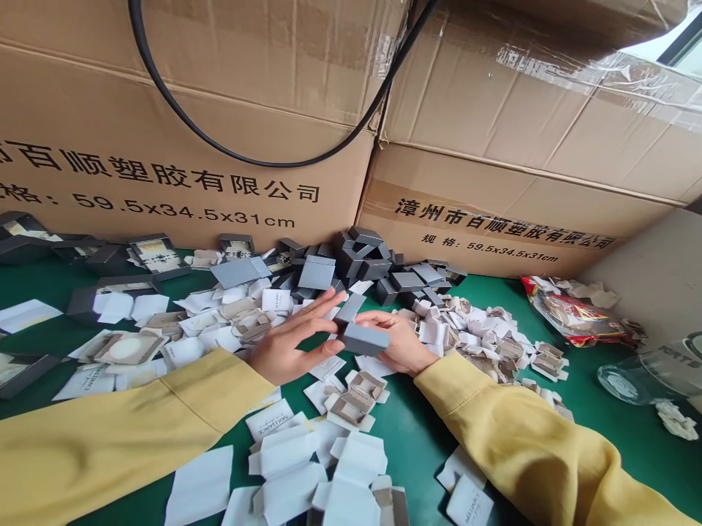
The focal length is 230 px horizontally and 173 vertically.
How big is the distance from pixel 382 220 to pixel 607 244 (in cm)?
49.7

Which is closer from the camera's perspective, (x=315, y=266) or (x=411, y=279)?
(x=315, y=266)

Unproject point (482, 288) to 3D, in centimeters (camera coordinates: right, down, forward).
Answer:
(31.3, 8.2, 51.7)

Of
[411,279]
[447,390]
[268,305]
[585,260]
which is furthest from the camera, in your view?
[585,260]

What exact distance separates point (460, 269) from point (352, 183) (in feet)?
1.095

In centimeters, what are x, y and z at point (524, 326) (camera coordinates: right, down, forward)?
(35.8, 17.5, 43.5)

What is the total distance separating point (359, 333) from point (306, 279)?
14.5cm

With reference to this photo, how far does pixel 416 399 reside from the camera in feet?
0.909

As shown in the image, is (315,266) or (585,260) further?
(585,260)

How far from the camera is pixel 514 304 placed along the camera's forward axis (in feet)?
1.566

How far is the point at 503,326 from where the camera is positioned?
1.241ft

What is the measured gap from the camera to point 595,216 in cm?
37.2

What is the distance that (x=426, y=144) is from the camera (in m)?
0.309

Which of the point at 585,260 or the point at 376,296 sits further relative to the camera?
the point at 585,260

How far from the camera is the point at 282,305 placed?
35.5cm

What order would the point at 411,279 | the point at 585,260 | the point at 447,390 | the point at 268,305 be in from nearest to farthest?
1. the point at 447,390
2. the point at 268,305
3. the point at 411,279
4. the point at 585,260

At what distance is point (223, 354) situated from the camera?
0.273m

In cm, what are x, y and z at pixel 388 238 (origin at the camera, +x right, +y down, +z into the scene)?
(7.8, -6.7, 46.7)

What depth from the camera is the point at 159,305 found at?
1.176ft

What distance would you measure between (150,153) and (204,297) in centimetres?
24.5

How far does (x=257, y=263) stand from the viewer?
0.388 m

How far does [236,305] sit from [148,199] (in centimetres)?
24.2

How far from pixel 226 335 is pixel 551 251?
62.4cm
